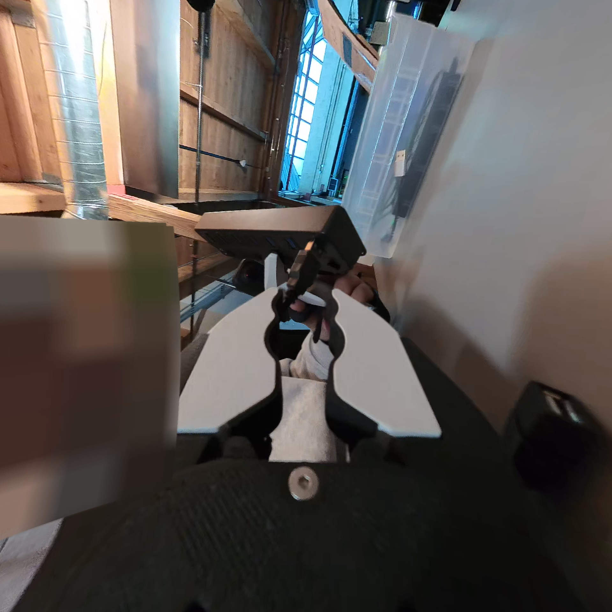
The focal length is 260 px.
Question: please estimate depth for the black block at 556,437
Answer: About 7.1 cm.

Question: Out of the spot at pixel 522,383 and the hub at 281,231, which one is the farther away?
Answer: The hub at 281,231.

